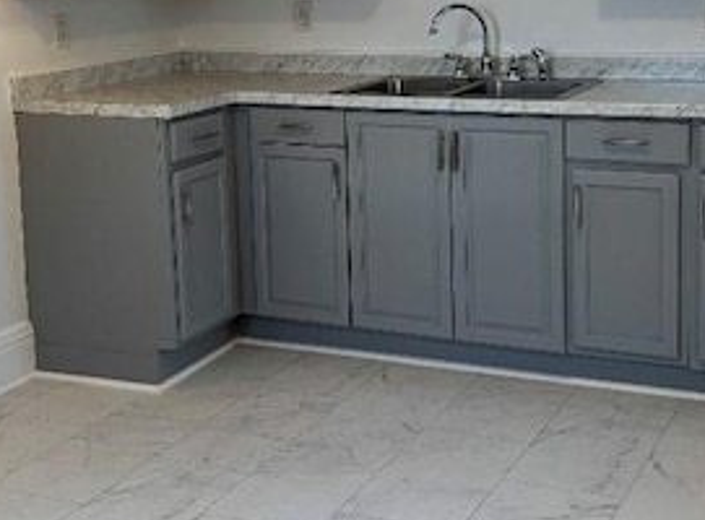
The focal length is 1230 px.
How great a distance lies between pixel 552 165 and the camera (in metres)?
3.81

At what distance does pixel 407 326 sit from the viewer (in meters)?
4.18

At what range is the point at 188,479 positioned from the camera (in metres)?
3.40

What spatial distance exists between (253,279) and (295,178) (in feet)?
1.36

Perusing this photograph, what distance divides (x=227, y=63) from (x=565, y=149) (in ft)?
5.46

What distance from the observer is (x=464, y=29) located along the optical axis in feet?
14.6

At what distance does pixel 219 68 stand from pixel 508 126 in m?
1.52

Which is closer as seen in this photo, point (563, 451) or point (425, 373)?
point (563, 451)

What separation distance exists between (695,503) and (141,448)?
1.54 metres

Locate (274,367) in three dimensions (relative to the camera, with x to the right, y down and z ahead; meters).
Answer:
(-0.27, 0.36, 4.26)

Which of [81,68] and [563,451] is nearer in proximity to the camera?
[563,451]

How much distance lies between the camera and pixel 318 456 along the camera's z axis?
3.53 metres

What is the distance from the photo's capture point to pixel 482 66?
441cm

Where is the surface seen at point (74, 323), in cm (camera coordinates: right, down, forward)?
(-94, 21, 419)

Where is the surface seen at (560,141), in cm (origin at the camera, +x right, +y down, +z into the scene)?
(64, -37, 378)

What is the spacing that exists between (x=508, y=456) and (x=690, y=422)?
59cm

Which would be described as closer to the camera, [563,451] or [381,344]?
[563,451]

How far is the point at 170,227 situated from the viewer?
3982 mm

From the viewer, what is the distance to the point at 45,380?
421 cm

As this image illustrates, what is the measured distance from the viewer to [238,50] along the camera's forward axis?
487 cm

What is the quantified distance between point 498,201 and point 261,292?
0.96 m
